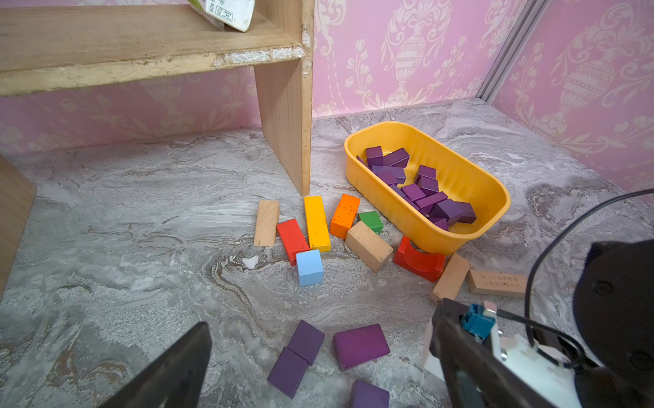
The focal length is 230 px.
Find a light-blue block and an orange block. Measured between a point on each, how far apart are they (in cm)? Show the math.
Light-blue block: at (310, 262), depth ~ 28.4 cm
Orange block: at (343, 217), depth ~ 33.3 cm
Offset across the image ~ 6.7 cm
Depth offset = 33.3 - 28.4 = 4.9 cm
Distance = sqrt(offset across the image**2 + depth offset**2) = sqrt(6.7**2 + 4.9**2) = 8.3 cm
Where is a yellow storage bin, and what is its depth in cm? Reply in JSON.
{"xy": [466, 182], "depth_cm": 38.8}
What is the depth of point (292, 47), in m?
0.233
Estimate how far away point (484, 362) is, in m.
0.069
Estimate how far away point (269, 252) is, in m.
0.321
